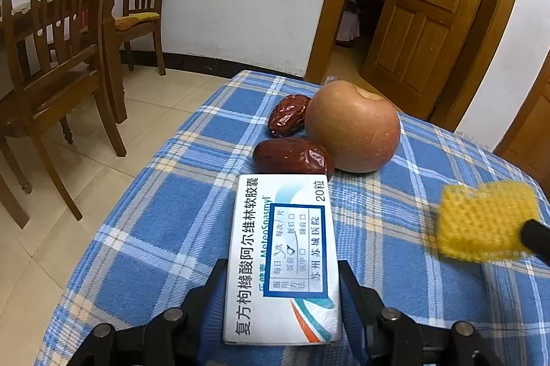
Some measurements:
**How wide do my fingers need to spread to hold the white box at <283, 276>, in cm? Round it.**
About 5 cm, judging by the image.

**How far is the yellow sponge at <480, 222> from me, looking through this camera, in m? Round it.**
That's 0.13 m.

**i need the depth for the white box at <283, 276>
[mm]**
I'd say 106 mm.

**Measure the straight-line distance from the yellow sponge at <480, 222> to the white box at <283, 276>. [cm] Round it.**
I get 13 cm.

